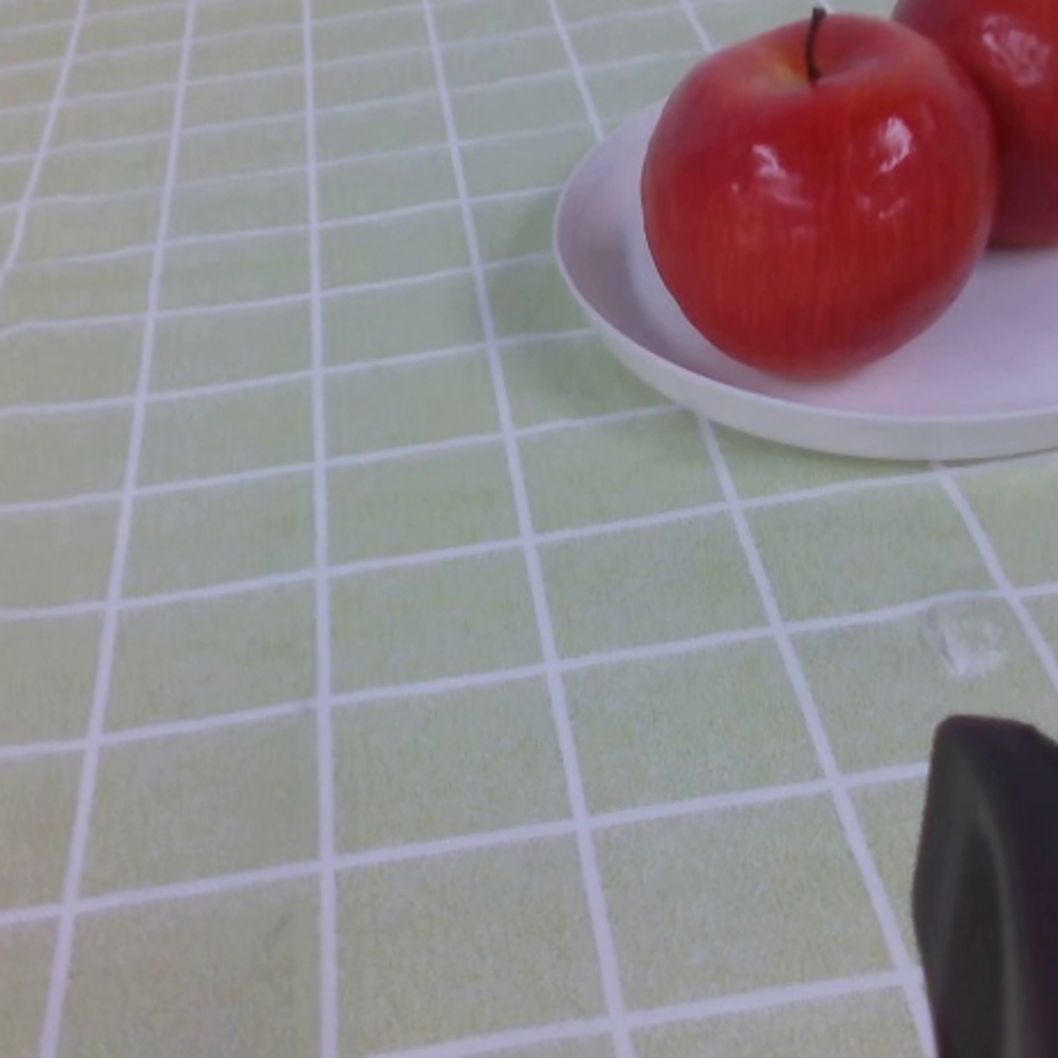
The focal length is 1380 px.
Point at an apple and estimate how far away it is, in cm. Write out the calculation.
Pixel: (818, 163)
Endpoints: (656, 263), (991, 126)
Apparent size = √((991 - 656)² + (263 - 126)²) = 362 px
Real size ≈ 8.0 cm
Distance from the camera = focal length × real size / apparent size = 1380 × 8.0 / 362 = 30.5 cm
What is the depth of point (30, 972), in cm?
25.2
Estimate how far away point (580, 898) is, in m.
0.251
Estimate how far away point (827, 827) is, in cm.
25.7
